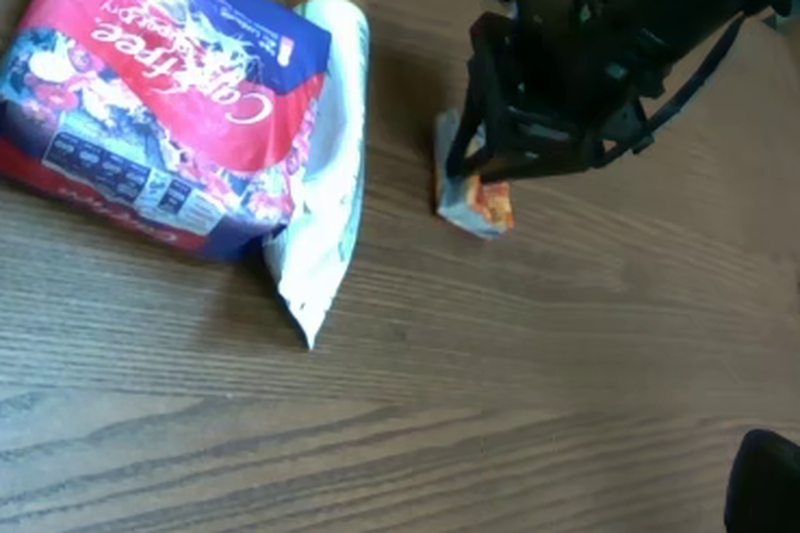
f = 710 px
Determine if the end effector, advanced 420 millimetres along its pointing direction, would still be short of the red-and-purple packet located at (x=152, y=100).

No

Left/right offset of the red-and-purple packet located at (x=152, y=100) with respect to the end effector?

79 millimetres left

